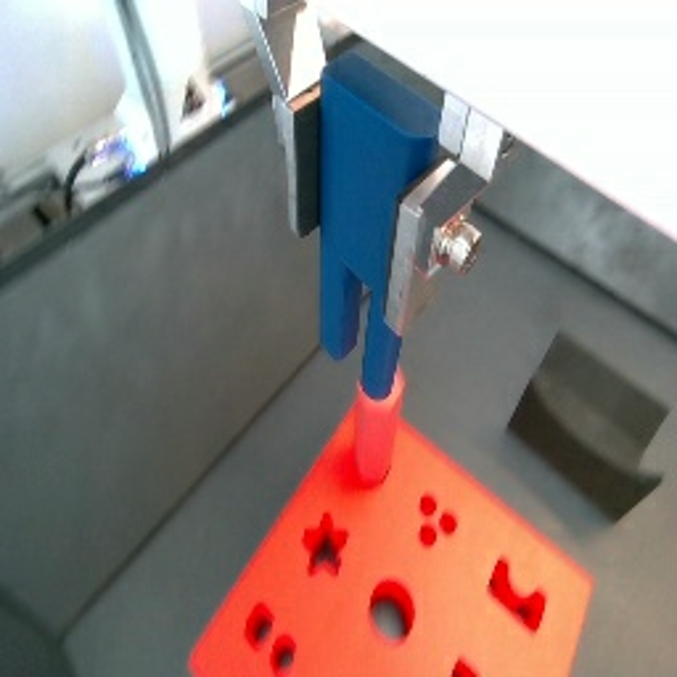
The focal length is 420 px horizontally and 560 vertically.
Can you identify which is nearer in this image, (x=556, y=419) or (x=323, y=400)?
(x=556, y=419)

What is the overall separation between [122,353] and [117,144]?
354 mm

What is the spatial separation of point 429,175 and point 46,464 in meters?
0.38

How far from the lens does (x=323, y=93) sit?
12.7 centimetres

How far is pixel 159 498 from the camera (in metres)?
0.41

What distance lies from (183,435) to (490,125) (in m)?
0.39

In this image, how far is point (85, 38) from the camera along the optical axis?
0.70 metres

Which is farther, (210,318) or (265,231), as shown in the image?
(265,231)

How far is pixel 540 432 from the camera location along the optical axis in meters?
0.42

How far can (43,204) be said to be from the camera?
0.72 m

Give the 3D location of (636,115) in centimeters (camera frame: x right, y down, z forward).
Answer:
(4.6, -2.5, 6.1)

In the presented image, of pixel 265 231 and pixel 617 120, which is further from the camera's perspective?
pixel 265 231

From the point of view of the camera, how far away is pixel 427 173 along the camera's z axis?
113 mm

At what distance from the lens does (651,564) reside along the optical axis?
1.267 feet

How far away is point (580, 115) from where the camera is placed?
0.07m

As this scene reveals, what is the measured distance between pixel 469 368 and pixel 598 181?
1.455 feet

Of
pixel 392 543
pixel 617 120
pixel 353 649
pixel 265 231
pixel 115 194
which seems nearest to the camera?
pixel 617 120

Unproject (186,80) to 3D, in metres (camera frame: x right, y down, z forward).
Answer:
(-0.193, -0.262, 0.551)

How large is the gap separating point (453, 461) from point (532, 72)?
402 millimetres

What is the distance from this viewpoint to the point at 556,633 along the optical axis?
317 mm

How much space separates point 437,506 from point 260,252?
269mm

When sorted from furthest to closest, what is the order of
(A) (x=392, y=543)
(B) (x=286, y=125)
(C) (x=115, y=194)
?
(C) (x=115, y=194), (A) (x=392, y=543), (B) (x=286, y=125)

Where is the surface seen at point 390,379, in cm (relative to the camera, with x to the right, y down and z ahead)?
(2.6, 1.3, 18.1)
